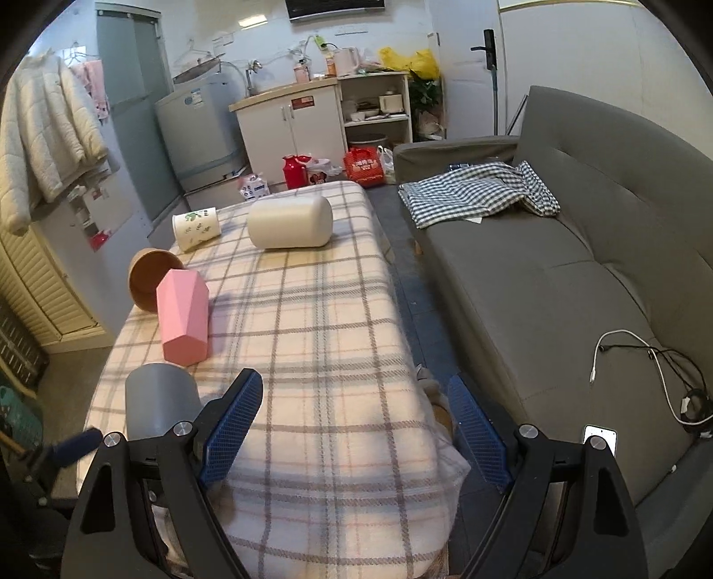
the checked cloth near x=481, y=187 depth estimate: 0.78 m
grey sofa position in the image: x=557, y=276
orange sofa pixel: no orange sofa in view
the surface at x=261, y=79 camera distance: 1.55 m
